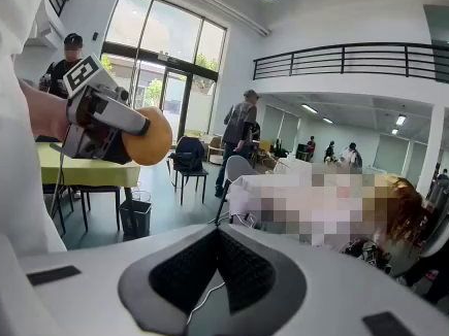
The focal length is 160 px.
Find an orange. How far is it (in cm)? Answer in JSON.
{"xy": [148, 138], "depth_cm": 18.2}
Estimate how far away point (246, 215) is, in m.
1.210
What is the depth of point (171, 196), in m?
2.198
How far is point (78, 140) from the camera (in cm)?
17.8
